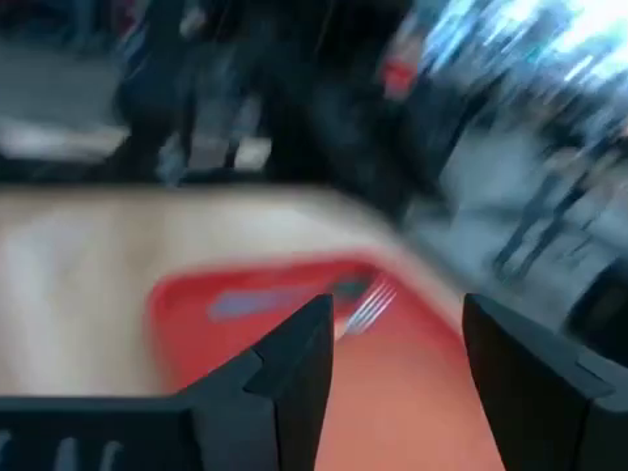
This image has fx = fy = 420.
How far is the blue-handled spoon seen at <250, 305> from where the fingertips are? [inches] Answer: 14.5
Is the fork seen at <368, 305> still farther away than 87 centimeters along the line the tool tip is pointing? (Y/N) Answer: N
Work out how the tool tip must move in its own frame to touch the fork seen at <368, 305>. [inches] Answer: right by 0.1, then down by 8.2, then forward by 14.4
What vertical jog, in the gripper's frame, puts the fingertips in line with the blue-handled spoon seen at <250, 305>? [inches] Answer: down by 6.7
